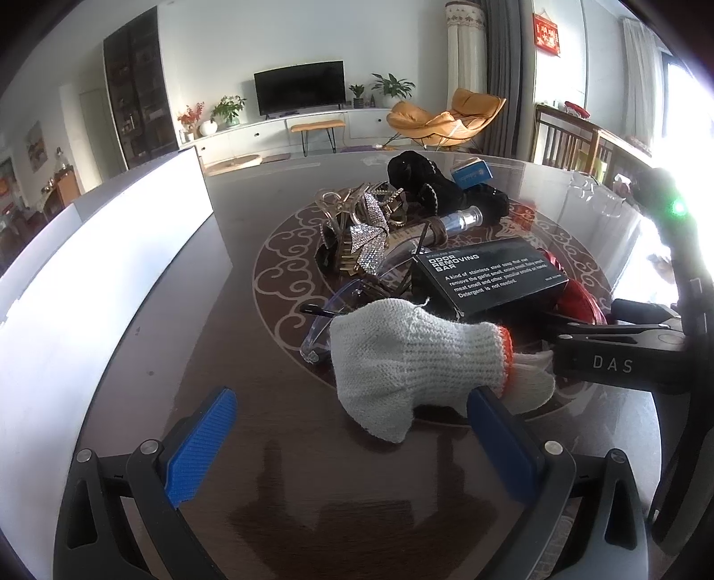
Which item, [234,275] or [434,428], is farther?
[234,275]

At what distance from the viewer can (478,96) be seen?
1.551 meters

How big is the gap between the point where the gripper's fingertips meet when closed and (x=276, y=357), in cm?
5.4

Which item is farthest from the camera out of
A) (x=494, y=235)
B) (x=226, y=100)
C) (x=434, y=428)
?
(x=226, y=100)

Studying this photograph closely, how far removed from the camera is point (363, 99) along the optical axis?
215.0 cm

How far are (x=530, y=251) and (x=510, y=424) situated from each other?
0.142 metres

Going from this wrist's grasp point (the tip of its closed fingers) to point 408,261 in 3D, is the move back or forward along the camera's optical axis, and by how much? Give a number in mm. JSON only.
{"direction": "forward", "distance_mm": 84}

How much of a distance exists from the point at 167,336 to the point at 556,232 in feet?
1.395

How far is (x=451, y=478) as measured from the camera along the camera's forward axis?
0.110 metres

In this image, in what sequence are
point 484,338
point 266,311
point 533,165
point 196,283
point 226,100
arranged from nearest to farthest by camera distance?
point 484,338
point 266,311
point 196,283
point 533,165
point 226,100

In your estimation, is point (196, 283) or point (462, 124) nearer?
point (196, 283)

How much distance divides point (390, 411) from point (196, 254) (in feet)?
0.807

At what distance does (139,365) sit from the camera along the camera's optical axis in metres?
0.155

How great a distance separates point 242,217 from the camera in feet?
1.011

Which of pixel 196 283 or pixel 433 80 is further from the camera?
pixel 433 80

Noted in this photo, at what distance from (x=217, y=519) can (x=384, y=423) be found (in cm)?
9.7

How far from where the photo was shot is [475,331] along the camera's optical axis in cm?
10.6

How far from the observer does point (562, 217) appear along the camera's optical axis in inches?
11.69

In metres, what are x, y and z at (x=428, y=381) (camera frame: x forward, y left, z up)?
(0.103, -0.031, -0.029)

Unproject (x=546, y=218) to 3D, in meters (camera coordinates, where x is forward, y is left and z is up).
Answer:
(0.291, -0.267, 0.123)

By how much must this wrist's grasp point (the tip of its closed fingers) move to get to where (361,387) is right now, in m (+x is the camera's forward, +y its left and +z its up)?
(-0.023, -0.005, 0.003)

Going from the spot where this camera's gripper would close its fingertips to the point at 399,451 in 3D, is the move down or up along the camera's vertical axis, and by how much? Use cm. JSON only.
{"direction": "down", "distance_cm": 3.6}

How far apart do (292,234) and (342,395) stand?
7.60 inches

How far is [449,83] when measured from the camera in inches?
75.00

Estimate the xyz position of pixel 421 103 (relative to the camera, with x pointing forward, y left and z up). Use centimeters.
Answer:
(215.9, -72.7, 209.2)

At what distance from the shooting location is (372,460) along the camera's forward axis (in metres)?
0.118
